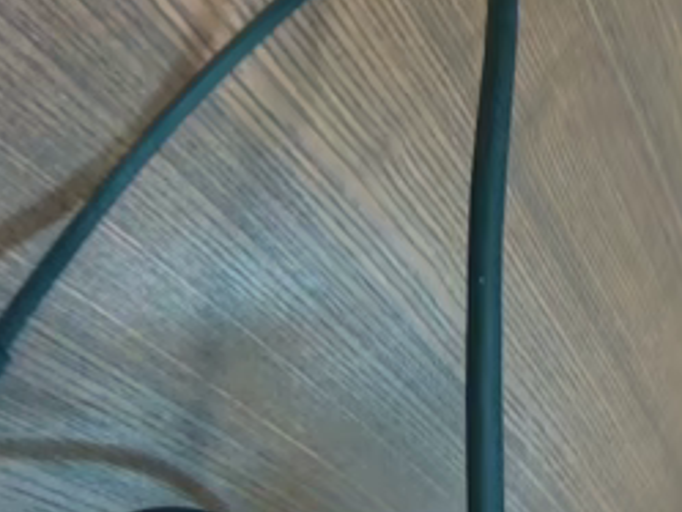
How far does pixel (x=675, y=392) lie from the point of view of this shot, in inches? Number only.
15.3
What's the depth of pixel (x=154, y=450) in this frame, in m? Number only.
0.214
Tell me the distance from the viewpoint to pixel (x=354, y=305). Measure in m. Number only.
0.238
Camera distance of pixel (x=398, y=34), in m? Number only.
0.215
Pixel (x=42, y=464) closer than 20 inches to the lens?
Yes
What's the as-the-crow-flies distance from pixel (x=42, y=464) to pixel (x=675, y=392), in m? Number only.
0.289
